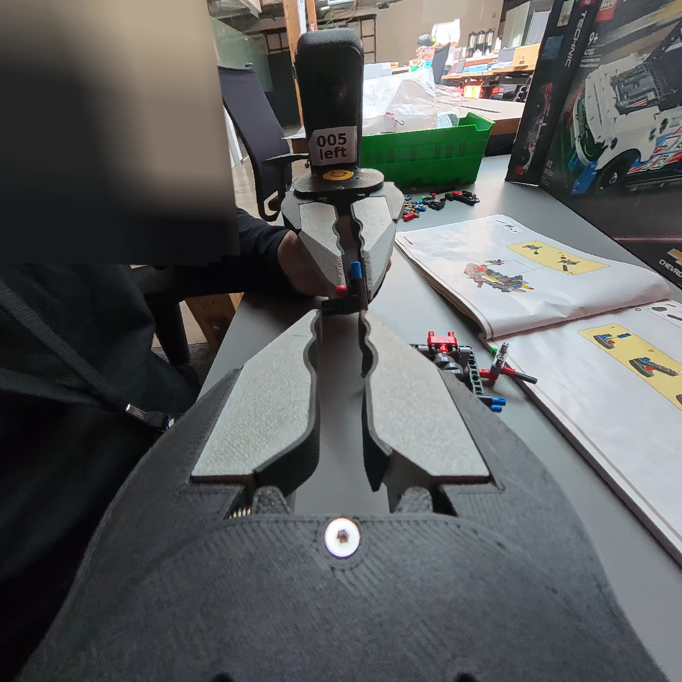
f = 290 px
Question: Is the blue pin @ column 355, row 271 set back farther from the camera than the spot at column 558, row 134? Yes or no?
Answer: No.

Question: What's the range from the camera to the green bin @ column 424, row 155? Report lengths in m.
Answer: 0.57m.

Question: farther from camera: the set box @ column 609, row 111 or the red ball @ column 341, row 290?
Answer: The set box.

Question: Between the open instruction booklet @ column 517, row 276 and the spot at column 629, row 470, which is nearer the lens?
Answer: The spot at column 629, row 470.

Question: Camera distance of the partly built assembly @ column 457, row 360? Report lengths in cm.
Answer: 22cm.

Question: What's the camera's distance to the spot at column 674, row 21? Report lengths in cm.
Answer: 30cm.

